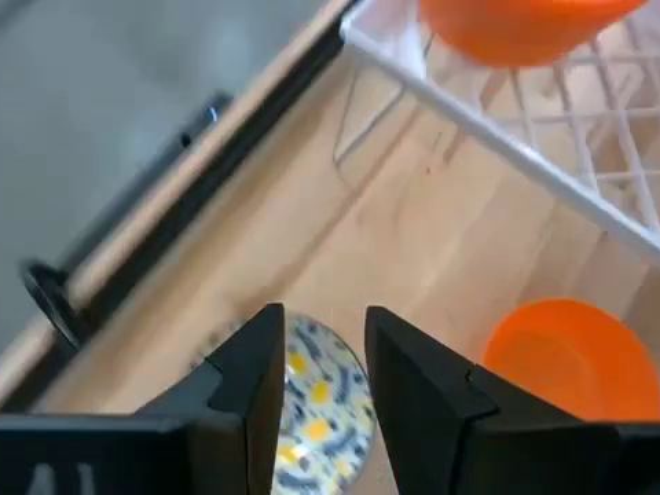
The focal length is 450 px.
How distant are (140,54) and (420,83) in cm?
146.8

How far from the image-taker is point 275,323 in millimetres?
92

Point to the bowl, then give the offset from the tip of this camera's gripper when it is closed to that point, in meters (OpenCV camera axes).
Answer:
(316, 404), offset (-0.011, 0.095, 0.215)

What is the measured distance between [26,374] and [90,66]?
4.608 ft

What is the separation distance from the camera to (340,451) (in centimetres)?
31.7

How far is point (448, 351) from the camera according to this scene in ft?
0.272

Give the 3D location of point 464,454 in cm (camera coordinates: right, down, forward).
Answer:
(1.8, 2.8, 6.2)

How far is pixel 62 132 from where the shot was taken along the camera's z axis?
1.315 m

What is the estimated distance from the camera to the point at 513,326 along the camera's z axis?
13.12 inches

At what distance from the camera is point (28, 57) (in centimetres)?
138.7

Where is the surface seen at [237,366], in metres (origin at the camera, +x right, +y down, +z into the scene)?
(-0.015, 0.019, 0.071)

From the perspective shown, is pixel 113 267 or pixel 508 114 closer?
pixel 113 267

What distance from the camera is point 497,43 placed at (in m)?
0.226

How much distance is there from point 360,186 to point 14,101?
1.464m

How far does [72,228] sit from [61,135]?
322 mm

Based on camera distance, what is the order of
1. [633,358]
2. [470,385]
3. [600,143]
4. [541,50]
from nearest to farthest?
[470,385] → [541,50] → [633,358] → [600,143]

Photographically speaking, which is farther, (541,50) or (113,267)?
(113,267)

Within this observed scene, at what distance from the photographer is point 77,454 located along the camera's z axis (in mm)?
33
